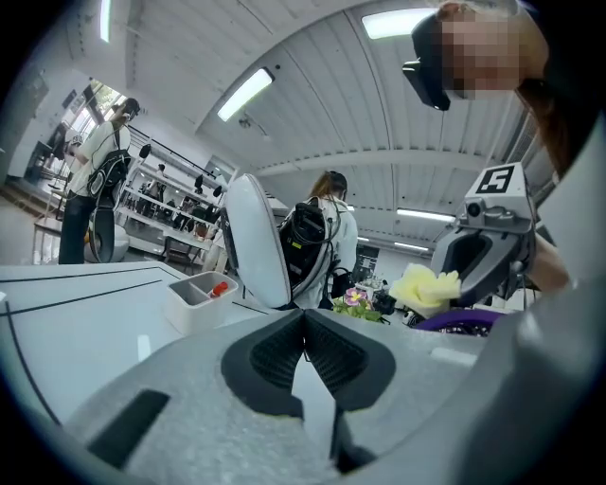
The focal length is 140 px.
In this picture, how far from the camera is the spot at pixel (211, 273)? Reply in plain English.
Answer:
The spot at pixel (211, 273) is at a depth of 31 cm.
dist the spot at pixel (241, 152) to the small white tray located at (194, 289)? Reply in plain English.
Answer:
The Euclidean distance from the spot at pixel (241, 152) to the small white tray located at (194, 289) measures 381 cm.
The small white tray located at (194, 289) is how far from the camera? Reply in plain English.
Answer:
The small white tray located at (194, 289) is at a depth of 25 cm.
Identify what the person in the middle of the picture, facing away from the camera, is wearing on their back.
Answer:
A black backpack
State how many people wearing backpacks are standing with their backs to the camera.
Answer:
Two people
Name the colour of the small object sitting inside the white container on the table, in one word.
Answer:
Red
